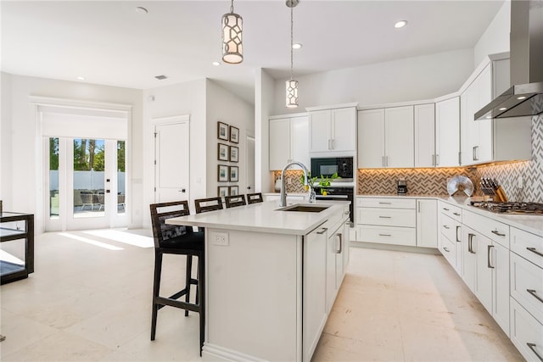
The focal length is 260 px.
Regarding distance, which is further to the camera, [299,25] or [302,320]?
[299,25]

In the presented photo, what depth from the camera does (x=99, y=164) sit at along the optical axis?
234 inches

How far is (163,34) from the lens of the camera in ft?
11.8

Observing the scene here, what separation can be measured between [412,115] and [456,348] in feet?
11.2

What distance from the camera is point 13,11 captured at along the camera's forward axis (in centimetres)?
309

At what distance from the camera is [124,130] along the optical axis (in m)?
5.97

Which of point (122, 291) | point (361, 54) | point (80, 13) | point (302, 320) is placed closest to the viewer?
point (302, 320)

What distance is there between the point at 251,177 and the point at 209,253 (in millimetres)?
5475

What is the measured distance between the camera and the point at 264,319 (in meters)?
1.48

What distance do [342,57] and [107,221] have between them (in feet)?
19.9

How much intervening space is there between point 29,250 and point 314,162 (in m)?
4.07

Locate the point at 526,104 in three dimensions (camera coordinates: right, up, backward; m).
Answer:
(2.06, 0.62, -2.09)

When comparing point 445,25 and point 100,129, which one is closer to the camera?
point 445,25

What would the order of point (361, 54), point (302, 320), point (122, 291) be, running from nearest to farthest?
point (302, 320) → point (122, 291) → point (361, 54)

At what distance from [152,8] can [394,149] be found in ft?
13.0

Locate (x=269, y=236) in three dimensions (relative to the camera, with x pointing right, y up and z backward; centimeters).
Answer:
(-1, -31, -147)

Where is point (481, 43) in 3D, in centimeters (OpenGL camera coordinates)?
(306, 200, -376)

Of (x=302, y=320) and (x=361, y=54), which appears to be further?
(x=361, y=54)

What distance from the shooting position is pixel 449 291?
2.65 meters

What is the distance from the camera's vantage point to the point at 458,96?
3.60m

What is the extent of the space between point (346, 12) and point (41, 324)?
4330 mm

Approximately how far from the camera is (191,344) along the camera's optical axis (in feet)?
5.91

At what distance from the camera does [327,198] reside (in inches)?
174
